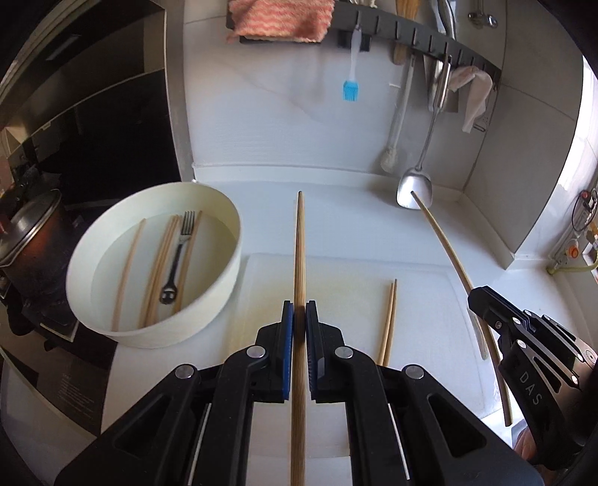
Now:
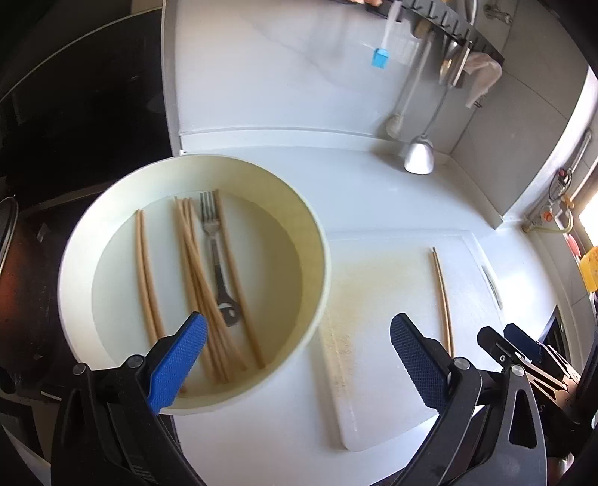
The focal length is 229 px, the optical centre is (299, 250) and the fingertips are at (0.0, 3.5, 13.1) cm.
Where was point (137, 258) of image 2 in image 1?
[129, 250]
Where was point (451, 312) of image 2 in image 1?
[393, 346]
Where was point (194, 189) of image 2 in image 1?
[184, 209]
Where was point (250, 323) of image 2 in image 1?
[178, 304]
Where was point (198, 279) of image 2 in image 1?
[159, 270]
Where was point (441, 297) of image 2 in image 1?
[385, 328]
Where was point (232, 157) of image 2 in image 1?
[210, 187]
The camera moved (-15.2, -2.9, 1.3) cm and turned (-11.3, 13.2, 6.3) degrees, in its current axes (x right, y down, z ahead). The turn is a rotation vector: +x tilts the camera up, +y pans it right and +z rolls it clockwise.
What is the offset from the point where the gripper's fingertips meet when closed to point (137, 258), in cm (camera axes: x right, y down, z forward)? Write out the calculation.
In image 1: (129, 250)
Lens distortion: too large to triangulate
Depth by eye ≈ 22.0 cm
Right of the camera ≈ -19.0 cm
Down from the camera ≈ 1.0 cm
From the fingertips = (right, down, depth) - fingertips = (-19.0, 1.0, 22.0) - (0.0, 3.5, 13.1) = (-19.0, -2.5, 8.9) cm
Would closing now pinch that exact spot? no
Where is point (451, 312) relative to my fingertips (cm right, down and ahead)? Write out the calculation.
In image 1: (393, 346)
Lens distortion: too large to triangulate
Depth by eye ≈ 26.9 cm
Right of the camera ≈ 21.9 cm
Down from the camera ≈ 9.0 cm
From the fingertips = (right, down, depth) - fingertips = (21.9, 9.0, 26.9) - (0.0, 3.5, 13.1) = (21.9, 5.5, 13.8) cm
Would closing now pinch that exact spot? no
